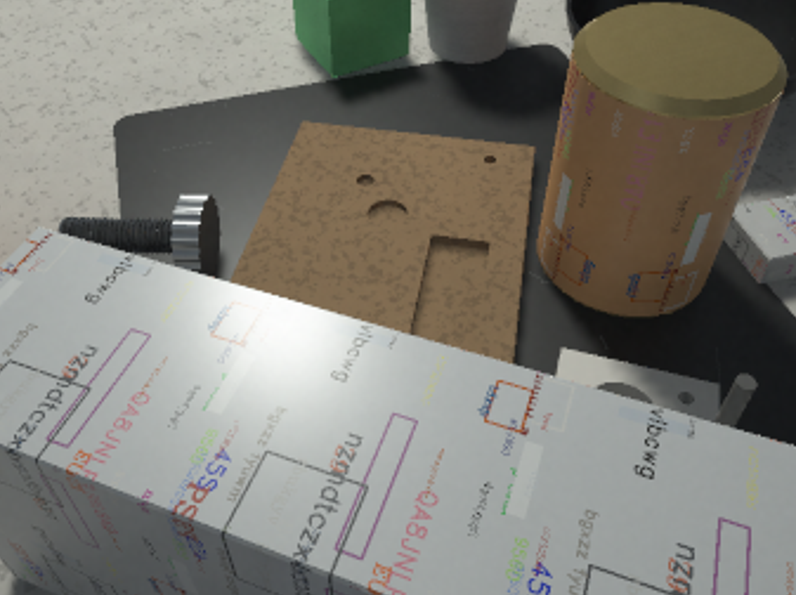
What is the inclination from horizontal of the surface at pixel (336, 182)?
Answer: 0°
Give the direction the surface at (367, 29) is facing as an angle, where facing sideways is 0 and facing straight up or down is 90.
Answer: 0°
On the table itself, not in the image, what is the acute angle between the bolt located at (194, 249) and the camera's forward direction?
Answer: 89°
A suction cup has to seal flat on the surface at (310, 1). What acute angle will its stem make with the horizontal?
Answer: 1°
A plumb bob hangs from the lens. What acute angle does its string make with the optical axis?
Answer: 41°
